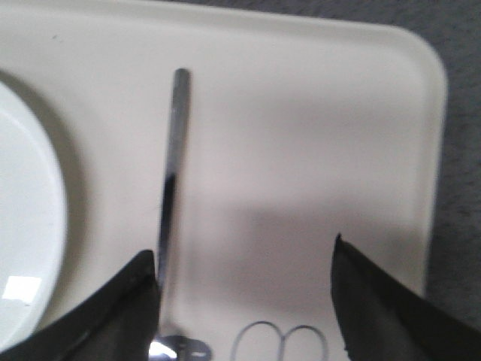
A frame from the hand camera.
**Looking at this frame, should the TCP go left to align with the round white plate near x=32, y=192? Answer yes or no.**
yes

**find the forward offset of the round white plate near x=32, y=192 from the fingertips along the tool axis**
Estimated 8.1 centimetres.

